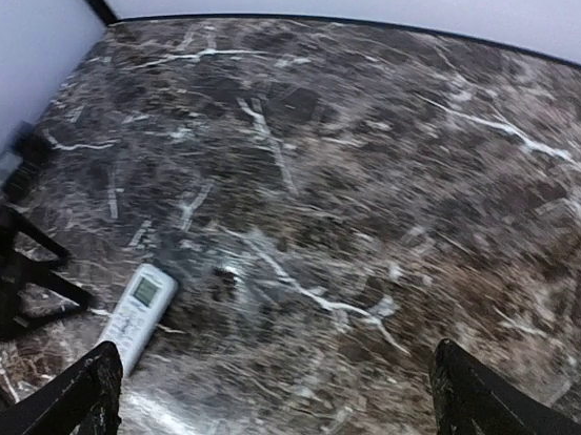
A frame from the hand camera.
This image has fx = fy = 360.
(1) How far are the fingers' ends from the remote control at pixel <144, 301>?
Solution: 0.296 m
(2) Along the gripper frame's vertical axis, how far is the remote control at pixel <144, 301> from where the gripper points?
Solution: down: 0.173 m
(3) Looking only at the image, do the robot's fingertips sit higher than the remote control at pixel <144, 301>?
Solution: no
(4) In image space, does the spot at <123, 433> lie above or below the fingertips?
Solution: below
